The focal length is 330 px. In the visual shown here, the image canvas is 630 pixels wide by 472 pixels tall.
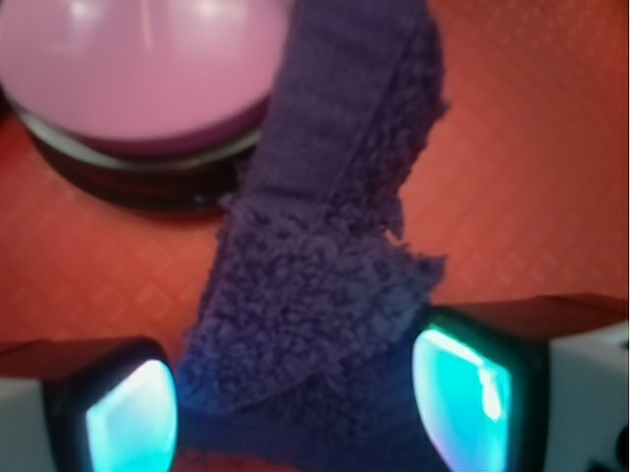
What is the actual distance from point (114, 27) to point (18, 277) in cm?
6.8

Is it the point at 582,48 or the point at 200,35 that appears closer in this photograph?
the point at 200,35

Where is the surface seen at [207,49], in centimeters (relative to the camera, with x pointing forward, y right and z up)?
(6.3, -1.8, 3.8)

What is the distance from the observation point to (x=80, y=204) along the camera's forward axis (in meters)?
0.084

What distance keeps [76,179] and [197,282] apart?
4.0 centimetres

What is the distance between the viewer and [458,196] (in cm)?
9.4

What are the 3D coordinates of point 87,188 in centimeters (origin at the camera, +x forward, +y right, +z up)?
(8.0, -5.4, 1.3)

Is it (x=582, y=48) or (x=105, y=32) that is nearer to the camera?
(x=105, y=32)

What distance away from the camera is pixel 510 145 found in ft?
0.319

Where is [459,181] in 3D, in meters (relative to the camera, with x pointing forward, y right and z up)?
(0.094, 0.047, 0.017)

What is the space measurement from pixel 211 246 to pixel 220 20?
5.2cm

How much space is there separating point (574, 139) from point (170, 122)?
123 mm

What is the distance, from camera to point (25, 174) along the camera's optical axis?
0.083 metres

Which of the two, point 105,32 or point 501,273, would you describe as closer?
point 105,32

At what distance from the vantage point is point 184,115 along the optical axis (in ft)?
0.205

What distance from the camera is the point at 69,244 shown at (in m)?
0.083

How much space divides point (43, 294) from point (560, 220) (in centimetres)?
15.1

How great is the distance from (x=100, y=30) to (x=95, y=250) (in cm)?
5.2

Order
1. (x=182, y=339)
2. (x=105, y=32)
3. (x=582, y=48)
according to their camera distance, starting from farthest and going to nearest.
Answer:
(x=582, y=48) > (x=182, y=339) > (x=105, y=32)

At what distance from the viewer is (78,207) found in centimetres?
8.4

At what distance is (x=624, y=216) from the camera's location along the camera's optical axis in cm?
9.8

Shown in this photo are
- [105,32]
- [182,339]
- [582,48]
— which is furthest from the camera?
[582,48]

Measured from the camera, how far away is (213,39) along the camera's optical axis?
63mm
